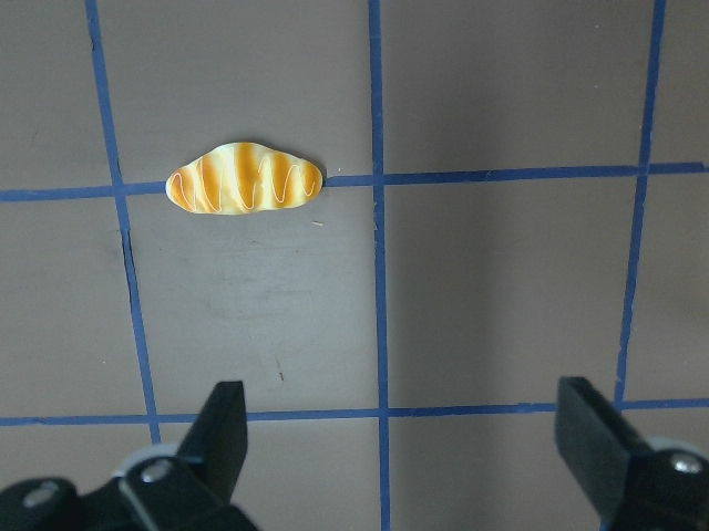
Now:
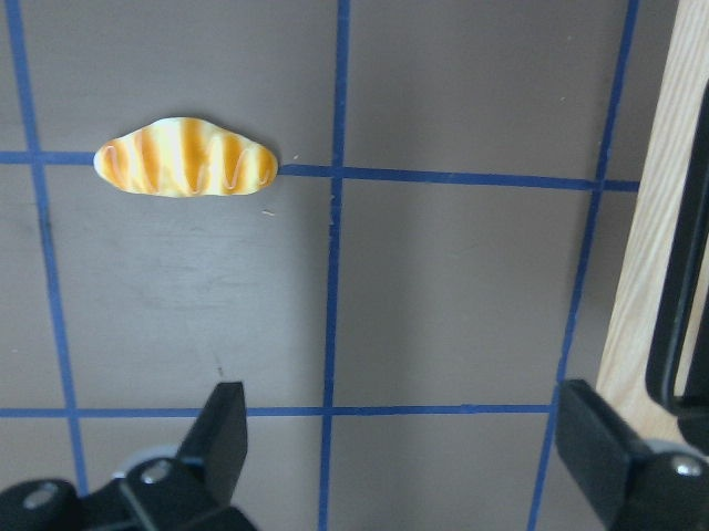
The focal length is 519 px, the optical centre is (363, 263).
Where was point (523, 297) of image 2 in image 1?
[574, 290]
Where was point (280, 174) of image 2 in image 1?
[326, 186]
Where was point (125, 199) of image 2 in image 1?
[193, 220]
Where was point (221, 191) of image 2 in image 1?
[272, 206]
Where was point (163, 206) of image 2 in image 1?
[224, 224]
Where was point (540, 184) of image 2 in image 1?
[579, 176]
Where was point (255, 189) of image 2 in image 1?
[303, 201]
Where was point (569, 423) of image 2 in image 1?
on the gripper
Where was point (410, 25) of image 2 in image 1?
[435, 39]
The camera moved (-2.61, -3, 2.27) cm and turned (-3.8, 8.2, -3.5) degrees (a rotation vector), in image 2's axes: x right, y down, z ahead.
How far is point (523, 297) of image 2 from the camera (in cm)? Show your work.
In image 1: (574, 290)
Lens distortion: small
With the camera's turn undone = (574, 290) rotated by (3.8, -8.2, 3.5) degrees = (490, 265)
Shift in x = 490 - 523 = -33 px
Pixels from centre = 490 - 363 = 127 px
Depth = (focal length · move right - pixels from centre · move ahead) / shift = (519 · (-2.61) - 127 · 2.27) / (-33) = (-1354.59 - 288.29) / (-33) = -1642.88 / (-33) = 49.8 cm
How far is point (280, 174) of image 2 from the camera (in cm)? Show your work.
In image 1: (326, 186)
Lens distortion: small
With the camera's turn undone = (326, 186) rotated by (3.8, -8.2, 3.5) degrees = (255, 144)
Shift in y = 144 - 174 = -30 px
Pixels from centre = 144 - 263 = -119 px
Depth = (focal length · move down - pixels from centre · move ahead) / shift = (519 · (-3) - (-119) · 2.27) / (-30) = (-1557 - (-270.13)) / (-30) = -1286.87 / (-30) = 42.9 cm
